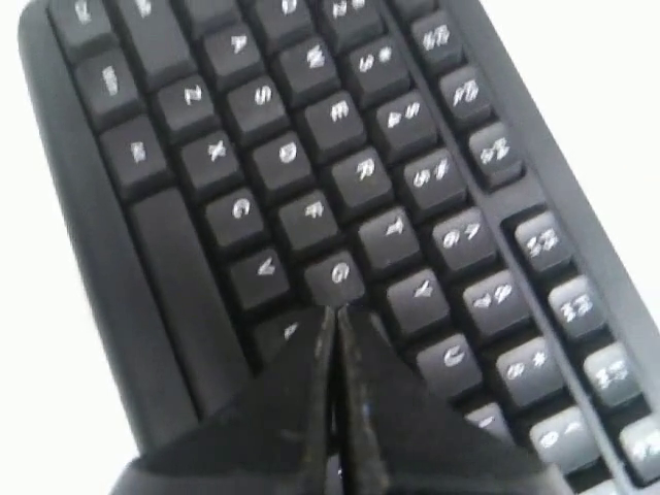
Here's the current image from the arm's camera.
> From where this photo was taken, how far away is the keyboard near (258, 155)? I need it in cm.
That's 14.9 centimeters.
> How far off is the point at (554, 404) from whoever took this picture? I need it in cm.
Roughly 13.5 centimeters from the viewpoint.
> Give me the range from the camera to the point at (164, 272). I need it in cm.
Maybe 14.6 centimeters.
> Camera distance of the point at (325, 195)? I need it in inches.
Looks like 5.8 inches.
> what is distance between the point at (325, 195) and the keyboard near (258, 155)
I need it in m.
0.023 meters
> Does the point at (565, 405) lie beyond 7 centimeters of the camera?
Yes.
